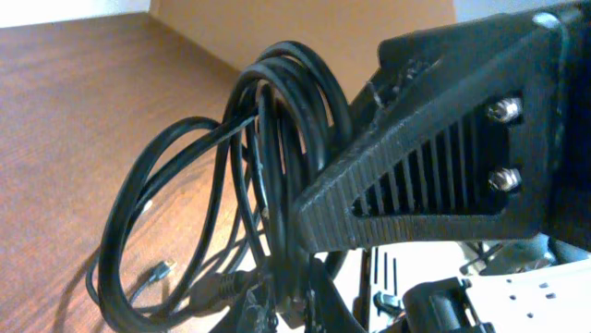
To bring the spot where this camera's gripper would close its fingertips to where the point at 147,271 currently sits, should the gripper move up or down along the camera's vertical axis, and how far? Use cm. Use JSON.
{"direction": "down", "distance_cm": 8.6}

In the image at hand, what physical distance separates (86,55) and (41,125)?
21.4 cm

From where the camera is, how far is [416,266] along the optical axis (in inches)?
23.10

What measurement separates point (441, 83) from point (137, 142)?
489 millimetres

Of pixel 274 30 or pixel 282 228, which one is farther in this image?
pixel 274 30

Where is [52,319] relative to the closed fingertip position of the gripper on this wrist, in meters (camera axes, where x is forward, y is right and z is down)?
(0.179, -0.224, 0.107)

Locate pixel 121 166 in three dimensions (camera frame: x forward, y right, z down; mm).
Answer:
(426, -249, -1)

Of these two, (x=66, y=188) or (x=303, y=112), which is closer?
(x=303, y=112)

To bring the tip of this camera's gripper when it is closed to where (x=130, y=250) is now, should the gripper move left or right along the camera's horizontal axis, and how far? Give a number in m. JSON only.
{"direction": "left", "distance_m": 0.194}

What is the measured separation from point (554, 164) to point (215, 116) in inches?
23.68

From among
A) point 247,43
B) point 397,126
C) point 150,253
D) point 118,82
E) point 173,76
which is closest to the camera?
point 397,126

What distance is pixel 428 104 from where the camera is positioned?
7.4cm

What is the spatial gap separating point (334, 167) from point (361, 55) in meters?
0.73

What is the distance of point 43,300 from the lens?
28.0 cm

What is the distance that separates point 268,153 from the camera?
91mm

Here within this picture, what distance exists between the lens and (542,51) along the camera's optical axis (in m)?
0.07

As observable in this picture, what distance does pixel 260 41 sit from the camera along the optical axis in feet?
2.59

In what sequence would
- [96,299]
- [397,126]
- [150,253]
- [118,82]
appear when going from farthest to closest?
[118,82], [150,253], [96,299], [397,126]

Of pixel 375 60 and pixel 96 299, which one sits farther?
pixel 375 60

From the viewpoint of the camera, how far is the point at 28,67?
1.540 ft

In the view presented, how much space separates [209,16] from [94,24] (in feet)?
0.88

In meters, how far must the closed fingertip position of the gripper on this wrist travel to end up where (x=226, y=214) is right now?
0.38

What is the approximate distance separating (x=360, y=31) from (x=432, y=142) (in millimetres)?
720

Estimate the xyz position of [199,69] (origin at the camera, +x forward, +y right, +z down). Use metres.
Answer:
(0.728, -0.234, -0.236)

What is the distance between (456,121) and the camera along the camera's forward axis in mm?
79

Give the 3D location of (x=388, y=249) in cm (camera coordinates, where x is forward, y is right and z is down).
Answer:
(57.2, 17.6, 15.7)

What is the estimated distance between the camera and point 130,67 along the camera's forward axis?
0.60 m
